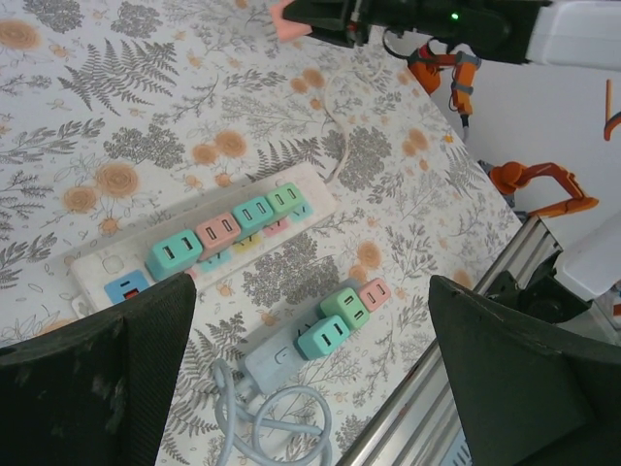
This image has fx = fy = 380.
the white power strip at (109, 264) depth from viewpoint	34 cm
the teal plug at (326, 335) depth from viewpoint	37 cm
the pink plug at (374, 293) depth from viewpoint	41 cm
width across the teal plug at (326, 335)	3 cm
